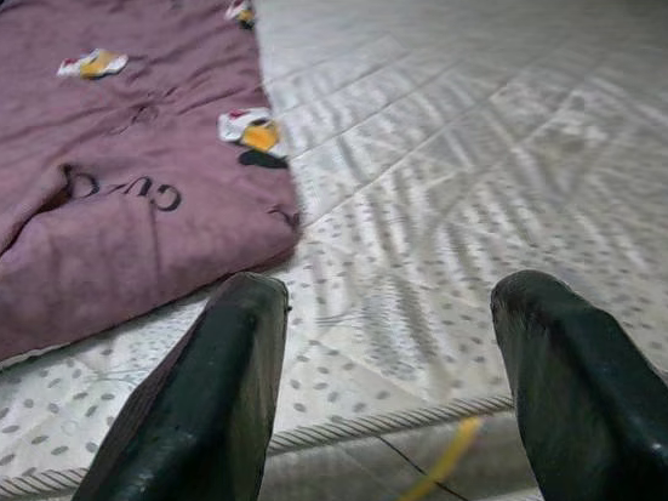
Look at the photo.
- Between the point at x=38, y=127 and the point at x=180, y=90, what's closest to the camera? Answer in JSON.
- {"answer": "point at x=38, y=127"}
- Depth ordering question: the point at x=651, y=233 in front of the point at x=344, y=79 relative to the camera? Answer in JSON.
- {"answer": true}
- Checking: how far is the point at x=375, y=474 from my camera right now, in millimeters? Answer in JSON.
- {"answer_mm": 289}
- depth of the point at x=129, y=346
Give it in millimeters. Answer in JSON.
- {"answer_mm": 338}
